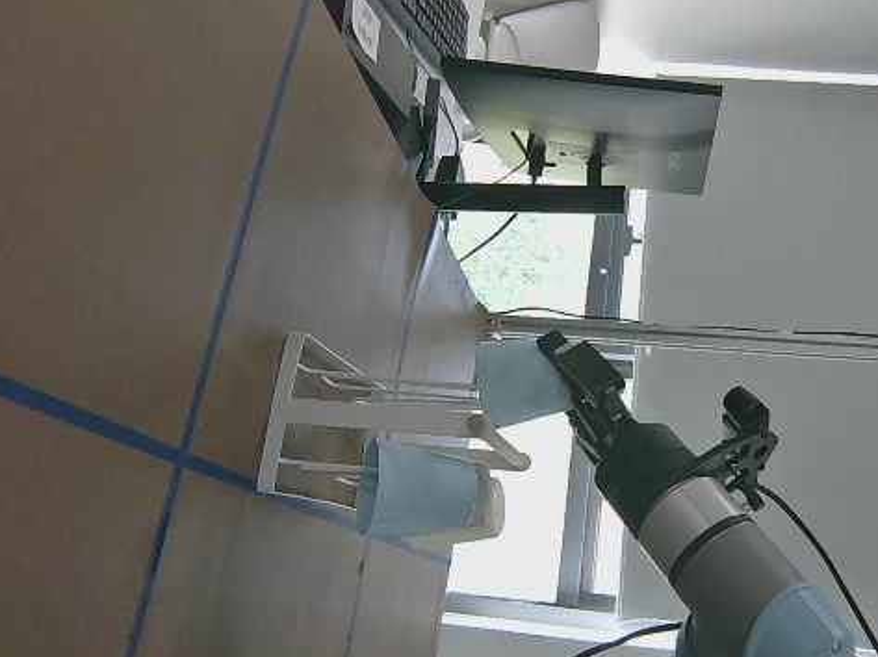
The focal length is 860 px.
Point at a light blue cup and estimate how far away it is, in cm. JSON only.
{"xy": [420, 490], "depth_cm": 66.7}
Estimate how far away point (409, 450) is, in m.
0.676
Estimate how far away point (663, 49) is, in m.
2.709
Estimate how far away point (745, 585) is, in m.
0.492
